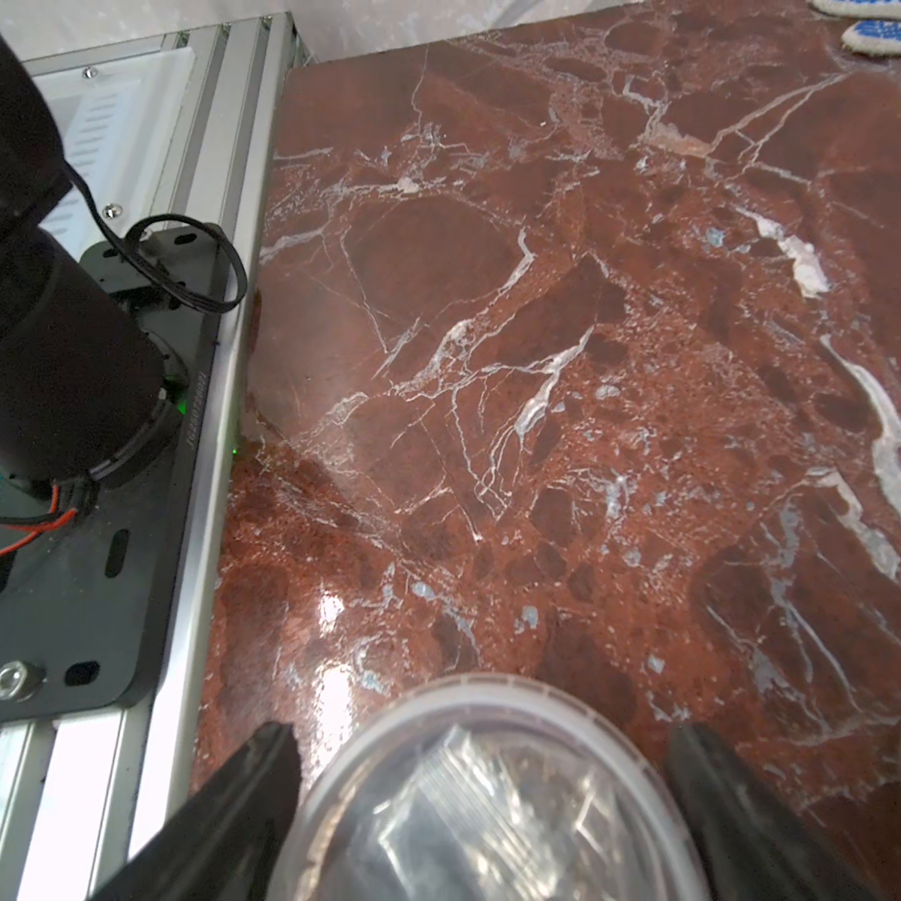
Prompt: How far is the lid @ (489, 793) from my fingertips?
Response: 1.1 centimetres.

